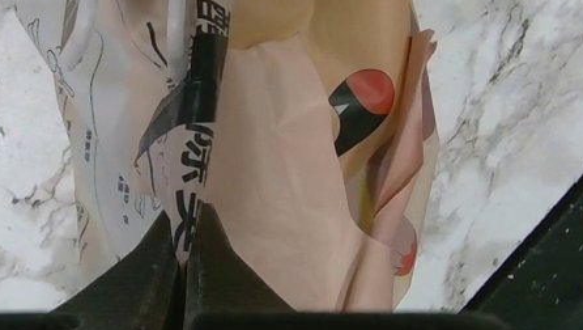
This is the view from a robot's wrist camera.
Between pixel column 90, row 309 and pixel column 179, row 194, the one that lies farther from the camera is pixel column 179, row 194.
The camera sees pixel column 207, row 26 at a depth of 11.5 centimeters.
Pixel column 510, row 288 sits 30.7 centimeters from the camera.
